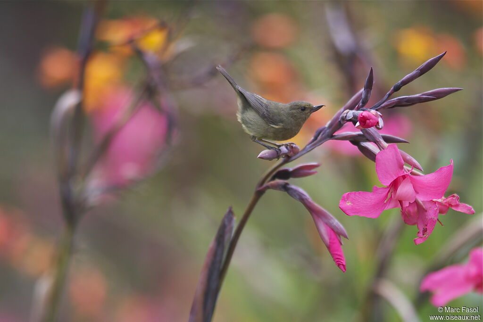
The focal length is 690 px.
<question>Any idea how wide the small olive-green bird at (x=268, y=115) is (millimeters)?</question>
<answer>37</answer>
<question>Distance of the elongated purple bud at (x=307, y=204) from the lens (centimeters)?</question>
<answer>55.0</answer>
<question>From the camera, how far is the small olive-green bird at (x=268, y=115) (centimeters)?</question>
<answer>58.0</answer>
